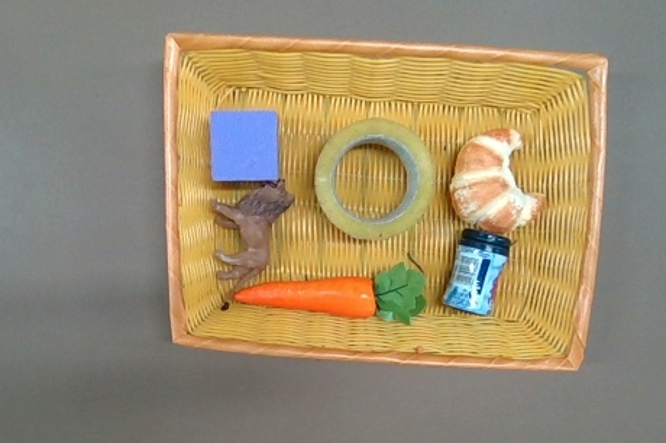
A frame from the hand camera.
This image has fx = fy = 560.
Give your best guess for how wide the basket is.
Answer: approximately 39 cm
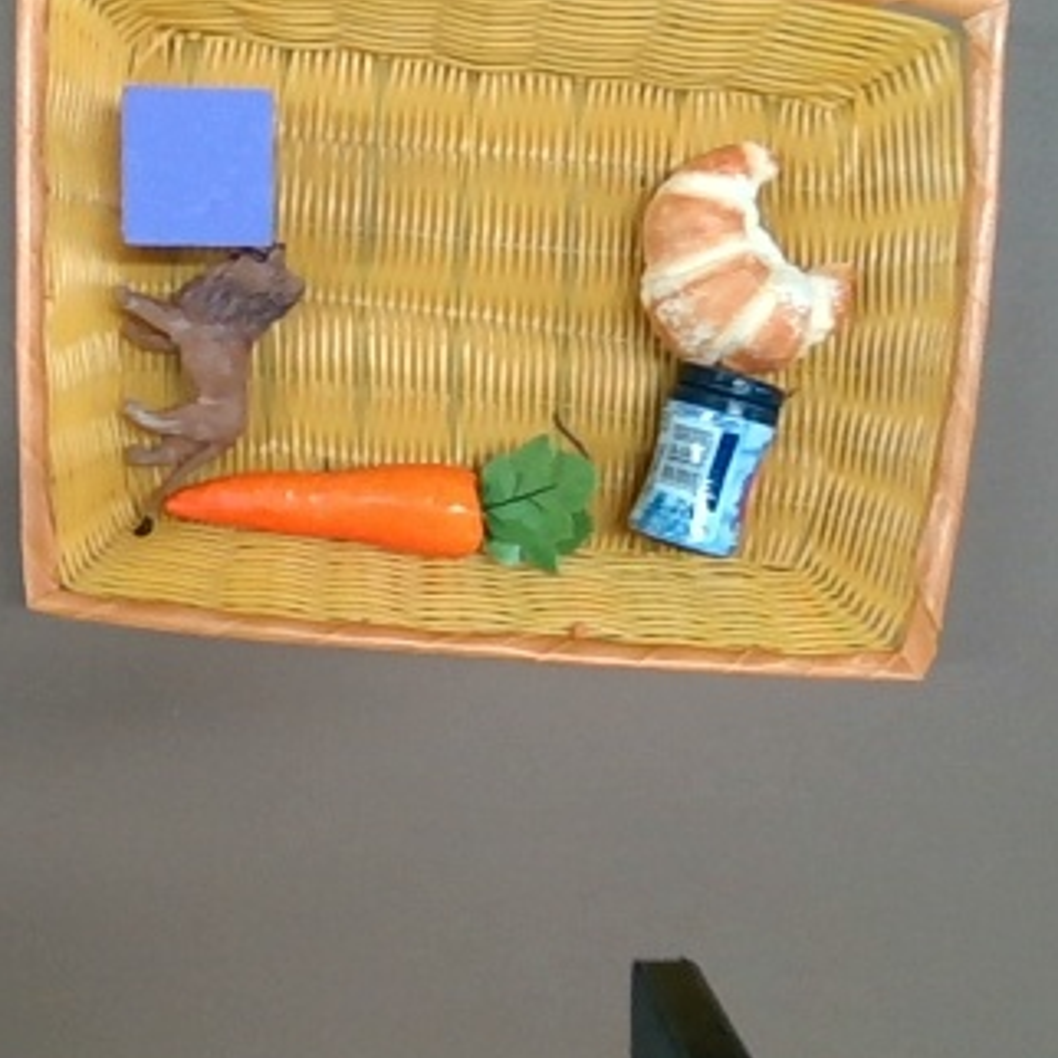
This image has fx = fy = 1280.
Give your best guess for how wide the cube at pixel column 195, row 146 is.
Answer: approximately 6 cm
